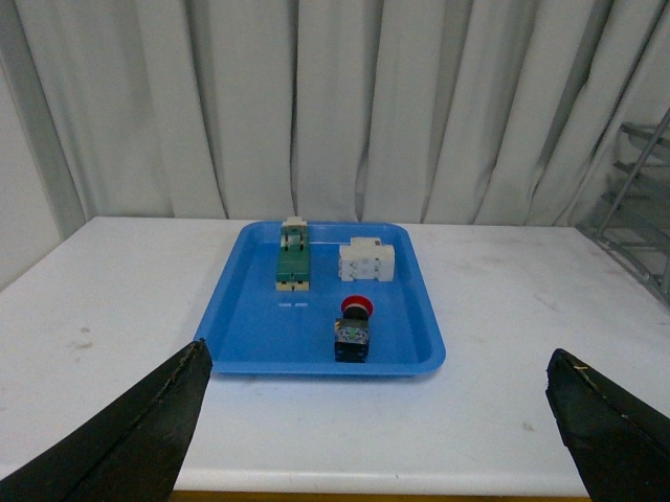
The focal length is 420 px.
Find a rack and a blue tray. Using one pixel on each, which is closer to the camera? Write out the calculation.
Rack: pixel (629, 225), depth ≈ 64.1 cm
Blue tray: pixel (262, 329), depth ≈ 49.8 cm
Compare the depths: 49.8 < 64.1
Closer to the camera: blue tray
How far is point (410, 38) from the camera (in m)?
0.566
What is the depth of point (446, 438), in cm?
37.6
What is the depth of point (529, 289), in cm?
58.3
